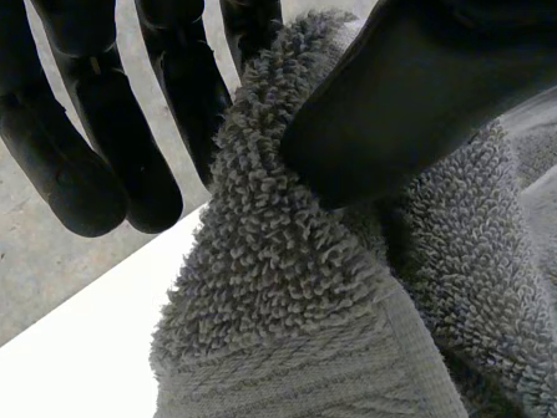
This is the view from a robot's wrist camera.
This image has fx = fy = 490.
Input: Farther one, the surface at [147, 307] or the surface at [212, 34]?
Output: surface at [212, 34]
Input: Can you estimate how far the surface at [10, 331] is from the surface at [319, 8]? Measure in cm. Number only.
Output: 72.0
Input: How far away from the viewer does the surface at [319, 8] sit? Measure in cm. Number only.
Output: 88.0
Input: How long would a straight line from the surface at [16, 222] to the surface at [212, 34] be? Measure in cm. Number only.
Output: 40.9
